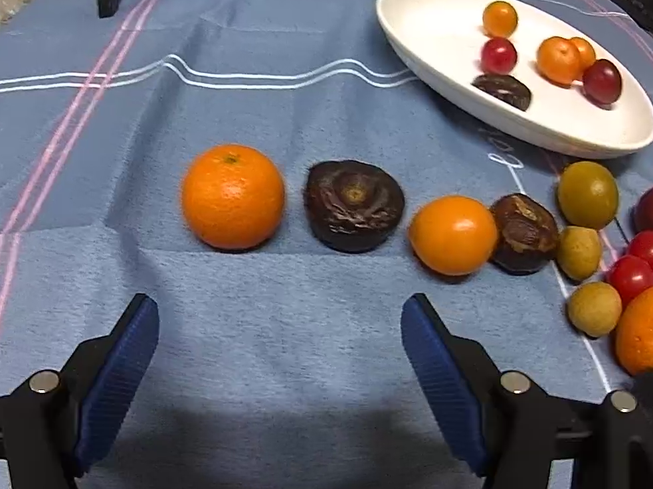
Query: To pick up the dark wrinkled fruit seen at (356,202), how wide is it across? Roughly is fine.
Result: 43 millimetres
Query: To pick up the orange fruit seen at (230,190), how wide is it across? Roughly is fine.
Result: 43 millimetres
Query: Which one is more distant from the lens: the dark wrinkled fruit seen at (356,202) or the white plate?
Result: The white plate
